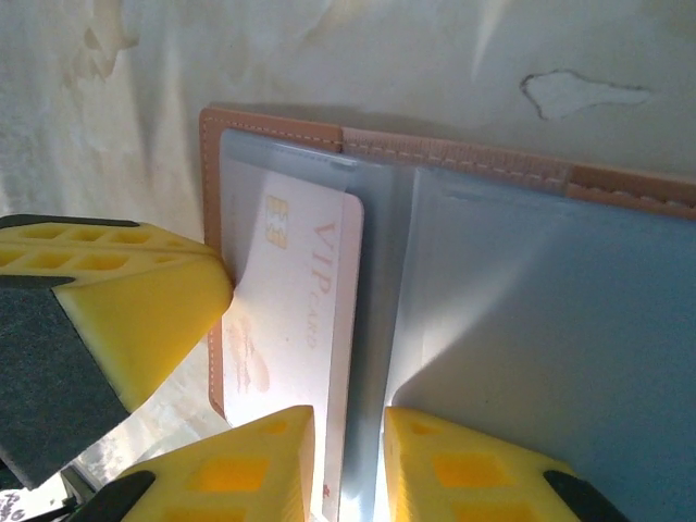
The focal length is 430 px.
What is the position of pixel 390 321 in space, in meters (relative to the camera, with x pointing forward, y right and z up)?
(0.086, 0.009, -0.011)

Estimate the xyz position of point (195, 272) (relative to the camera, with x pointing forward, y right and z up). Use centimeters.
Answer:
(11.0, -3.9, -0.2)

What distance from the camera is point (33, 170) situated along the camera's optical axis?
0.262 metres

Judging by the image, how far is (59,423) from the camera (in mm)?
99

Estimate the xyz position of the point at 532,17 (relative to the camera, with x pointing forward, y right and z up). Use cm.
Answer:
(6.3, 2.7, 3.7)

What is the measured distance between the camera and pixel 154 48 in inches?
5.29

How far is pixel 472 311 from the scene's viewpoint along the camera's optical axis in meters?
0.072

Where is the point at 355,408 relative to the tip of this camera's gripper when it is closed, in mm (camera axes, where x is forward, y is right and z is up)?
(5, 1, 3)

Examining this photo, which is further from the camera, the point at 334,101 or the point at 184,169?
the point at 184,169

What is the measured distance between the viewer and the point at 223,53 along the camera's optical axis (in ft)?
0.369

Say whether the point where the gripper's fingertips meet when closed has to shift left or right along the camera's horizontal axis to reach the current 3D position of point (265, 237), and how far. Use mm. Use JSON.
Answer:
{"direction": "left", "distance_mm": 21}

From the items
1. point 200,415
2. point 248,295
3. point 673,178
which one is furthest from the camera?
point 200,415

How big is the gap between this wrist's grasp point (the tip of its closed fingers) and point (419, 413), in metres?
0.017

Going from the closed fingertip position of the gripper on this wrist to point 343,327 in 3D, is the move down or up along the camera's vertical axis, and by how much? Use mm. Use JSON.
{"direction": "up", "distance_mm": 22}

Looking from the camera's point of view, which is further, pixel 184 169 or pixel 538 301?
pixel 184 169

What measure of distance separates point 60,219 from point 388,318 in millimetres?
109

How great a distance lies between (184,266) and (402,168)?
0.063 m

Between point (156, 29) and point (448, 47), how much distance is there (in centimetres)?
10.3

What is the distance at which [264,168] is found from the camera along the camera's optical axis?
0.324 ft

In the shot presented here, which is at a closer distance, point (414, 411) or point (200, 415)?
point (414, 411)

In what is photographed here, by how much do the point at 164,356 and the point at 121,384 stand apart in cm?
1.1

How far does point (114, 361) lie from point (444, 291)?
0.248 ft

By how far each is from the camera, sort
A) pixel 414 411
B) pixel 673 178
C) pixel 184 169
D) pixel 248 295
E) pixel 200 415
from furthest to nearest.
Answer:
pixel 200 415
pixel 184 169
pixel 248 295
pixel 414 411
pixel 673 178

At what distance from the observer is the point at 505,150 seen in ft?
0.230

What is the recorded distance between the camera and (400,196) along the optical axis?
0.251 feet

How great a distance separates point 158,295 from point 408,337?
61 mm

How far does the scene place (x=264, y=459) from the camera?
0.224 ft
